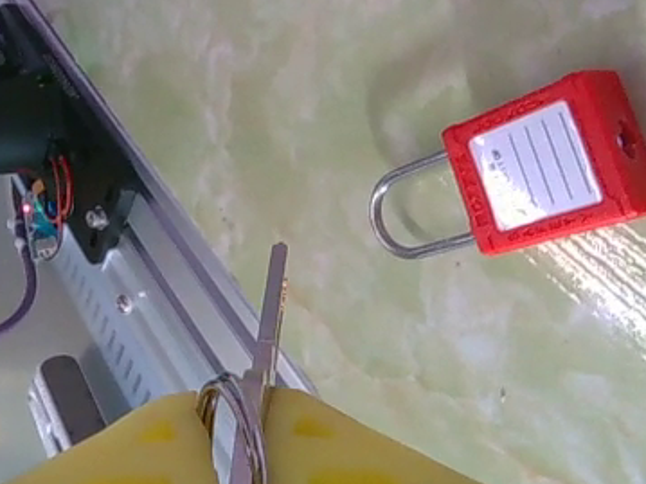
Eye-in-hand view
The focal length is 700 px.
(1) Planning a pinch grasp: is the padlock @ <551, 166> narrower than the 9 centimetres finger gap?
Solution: yes
